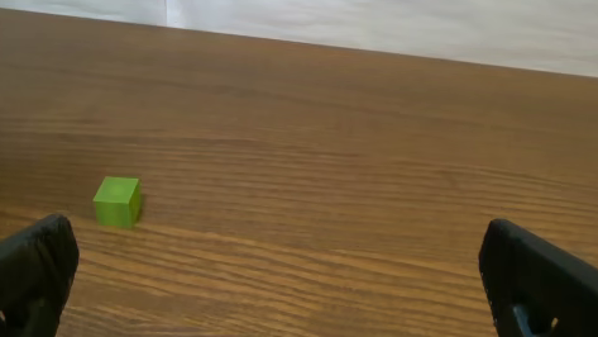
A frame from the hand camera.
Question: What would you say the width of the green cube is in centimeters?
Answer: 3.2

